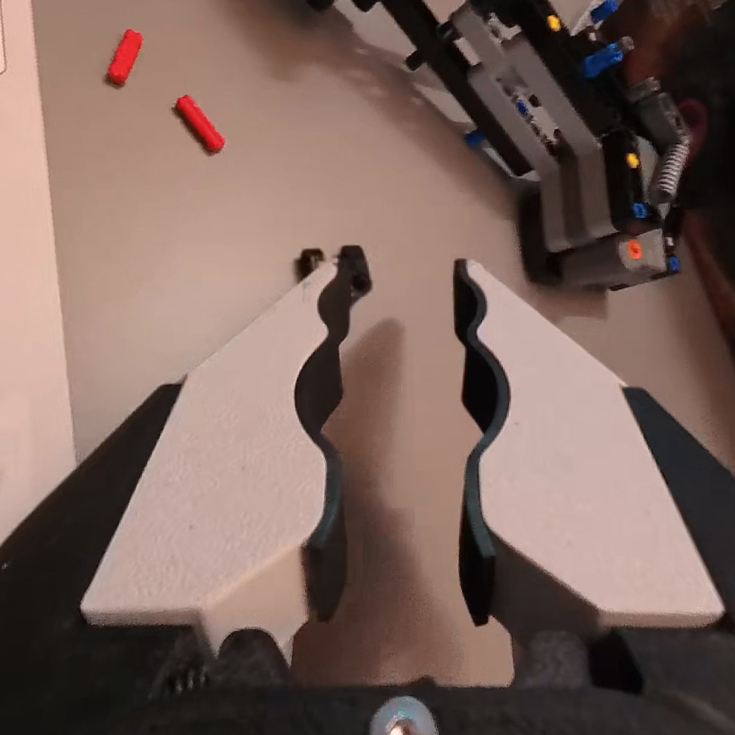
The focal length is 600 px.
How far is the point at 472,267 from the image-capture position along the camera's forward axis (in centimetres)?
12.5

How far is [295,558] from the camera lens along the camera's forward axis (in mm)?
72

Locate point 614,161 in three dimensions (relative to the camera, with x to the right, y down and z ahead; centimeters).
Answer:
(7.5, -6.3, 17.1)

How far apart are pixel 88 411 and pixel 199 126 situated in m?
0.076

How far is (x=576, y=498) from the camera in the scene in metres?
0.075

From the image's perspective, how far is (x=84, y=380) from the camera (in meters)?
0.131

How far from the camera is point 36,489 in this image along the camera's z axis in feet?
0.405

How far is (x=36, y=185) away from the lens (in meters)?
0.134

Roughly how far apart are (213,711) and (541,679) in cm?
3.0

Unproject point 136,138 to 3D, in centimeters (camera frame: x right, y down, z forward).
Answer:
(-5.6, -5.7, 14.7)

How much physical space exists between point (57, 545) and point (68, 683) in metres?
0.017

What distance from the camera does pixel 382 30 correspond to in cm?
19.3

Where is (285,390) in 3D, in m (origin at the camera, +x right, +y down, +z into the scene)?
(-0.012, 0.003, 0.093)

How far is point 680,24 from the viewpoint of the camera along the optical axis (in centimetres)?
22.2

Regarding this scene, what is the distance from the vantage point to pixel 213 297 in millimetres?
148
